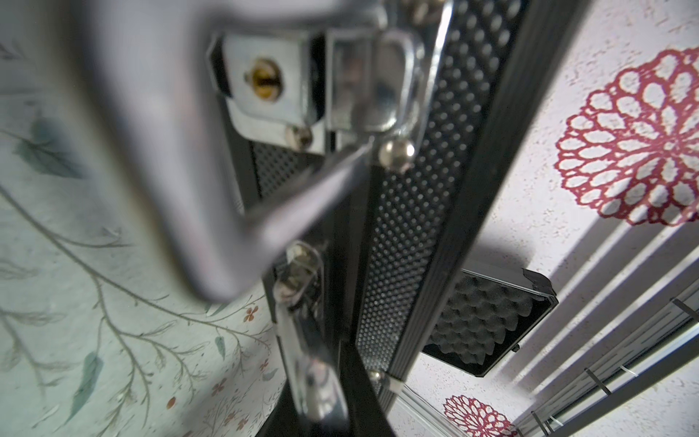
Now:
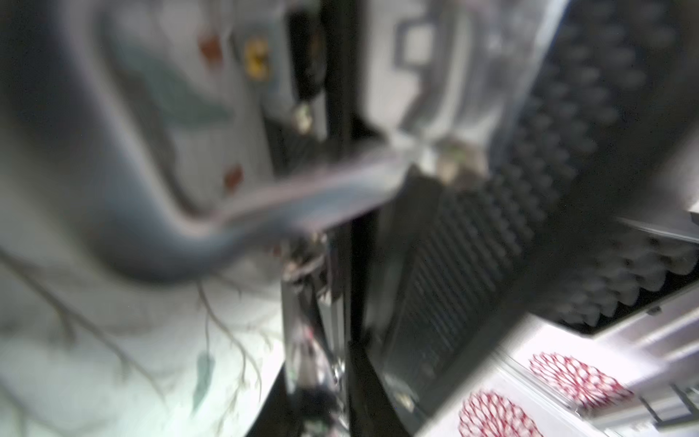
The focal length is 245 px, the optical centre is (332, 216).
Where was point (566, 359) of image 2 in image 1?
[470, 401]
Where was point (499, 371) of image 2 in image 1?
[419, 419]
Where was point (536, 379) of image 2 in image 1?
[450, 424]
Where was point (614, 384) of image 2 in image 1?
[504, 420]
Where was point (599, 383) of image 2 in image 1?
[495, 421]
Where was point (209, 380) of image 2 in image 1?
[94, 375]
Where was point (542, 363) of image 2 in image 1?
[453, 407]
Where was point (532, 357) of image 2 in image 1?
[445, 402]
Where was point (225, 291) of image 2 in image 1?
[123, 295]
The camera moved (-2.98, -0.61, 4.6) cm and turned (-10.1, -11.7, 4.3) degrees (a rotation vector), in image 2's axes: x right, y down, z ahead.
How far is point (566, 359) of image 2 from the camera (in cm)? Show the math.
Same point in image 1: (470, 401)
Lens distortion: small, but non-square pixels can throw off triangulation
Depth by eye ≈ 59.8 cm
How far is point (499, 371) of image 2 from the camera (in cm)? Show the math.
Same point in image 1: (419, 419)
Lens distortion: small, but non-square pixels can throw off triangulation
Depth by eye ≈ 72.7 cm
